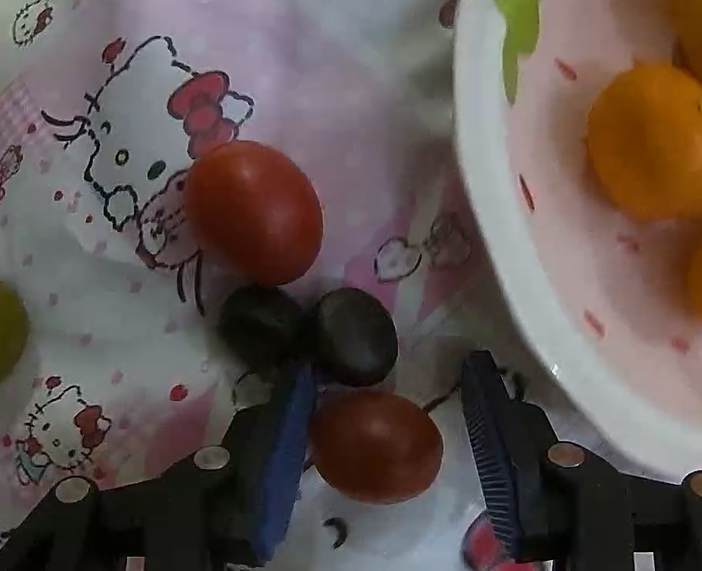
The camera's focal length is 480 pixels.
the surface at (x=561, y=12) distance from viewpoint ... 12.1 cm.
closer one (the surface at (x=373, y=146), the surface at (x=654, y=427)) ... The surface at (x=654, y=427).
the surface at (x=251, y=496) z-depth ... 7.4 cm.
